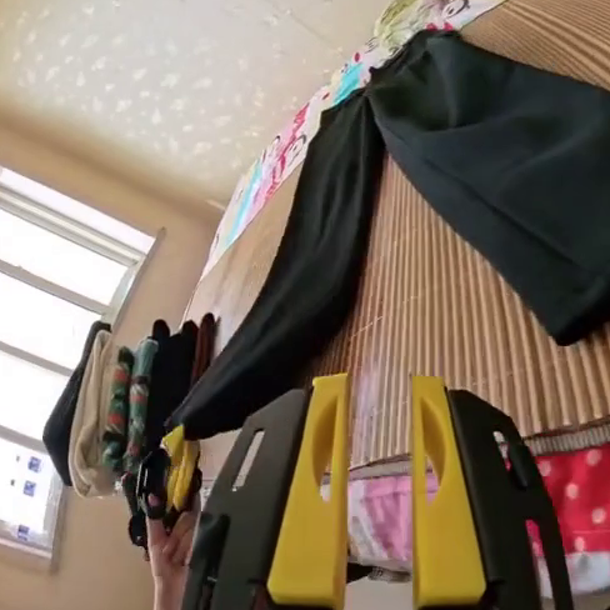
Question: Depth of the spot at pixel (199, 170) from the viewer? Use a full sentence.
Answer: From the lens, the spot at pixel (199, 170) is about 7.1 ft away.

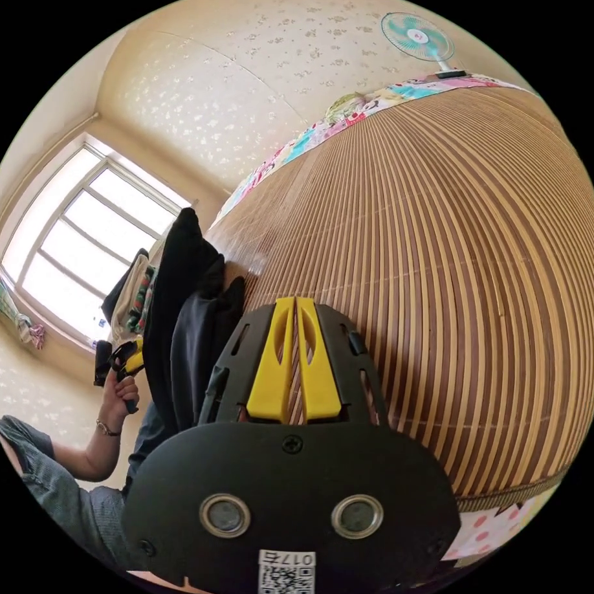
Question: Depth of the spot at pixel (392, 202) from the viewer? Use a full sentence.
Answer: From the lens, the spot at pixel (392, 202) is about 0.6 ft away.

